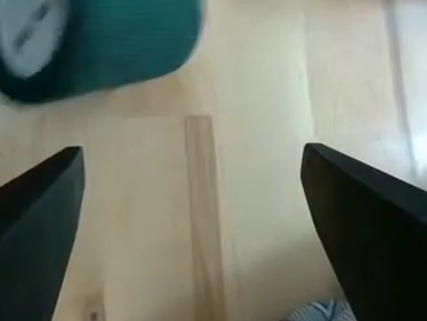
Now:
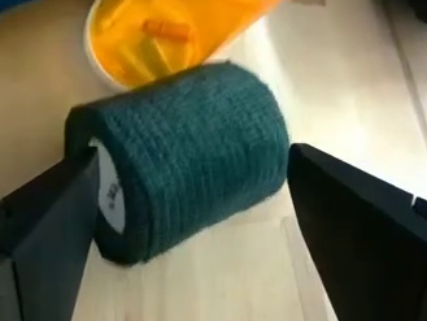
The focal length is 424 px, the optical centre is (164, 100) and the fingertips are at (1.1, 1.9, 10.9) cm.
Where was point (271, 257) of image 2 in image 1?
[167, 157]
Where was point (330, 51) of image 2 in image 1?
out of view
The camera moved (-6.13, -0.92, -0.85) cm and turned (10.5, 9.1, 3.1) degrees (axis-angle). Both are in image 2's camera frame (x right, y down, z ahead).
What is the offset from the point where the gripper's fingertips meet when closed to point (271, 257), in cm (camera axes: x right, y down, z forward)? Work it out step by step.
In image 1: (167, 157)
Lens distortion: small
With the camera's turn undone = (167, 157) rotated by (-10.5, -9.1, -3.1) degrees = (103, 242)
Shift in x = 103 - 271 = -168 px
Pixels from centre = 103 - 164 = -61 px
Depth = (focal length × move right - pixels from centre × move ahead) / shift = (424 × (-6.13) - (-61) × (-0.85)) / (-168) = (-2599.12 - 51.85) / (-168) = -2650.97 / (-168) = 15.8 cm
Right of the camera = (x - centre x) × depth / focal length = (271 - 164) × 15.8 / 424 = 4.0 cm
Down from the camera = (y - centre y) × depth / focal length = (257 - 100) × 15.8 / 424 = 5.9 cm
From the fingertips = (right, down, depth) - fingertips = (4.0, 5.9, 15.8) - (1.1, 1.9, 10.9) = (2.9, 4.0, 4.9) cm
Would closing now pinch that exact spot? no
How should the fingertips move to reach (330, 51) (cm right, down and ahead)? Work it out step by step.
In image 1: out of view, so can't triangulate
Estimated depth ≈ 20.3 cm
Right of the camera = (x - centre x) × depth / focal length = (330 - 164) × 20.3 / 424 = 7.9 cm
Down from the camera = (y - centre y) × depth / focal length = (51 - 100) × 20.3 / 424 = -2.3 cm
From the fingertips = (right, down, depth) - fingertips = (7.9, -2.3, 20.3) - (1.1, 1.9, 10.9) = (6.8, -4.2, 9.4) cm
Would closing now pinch that exact spot? no
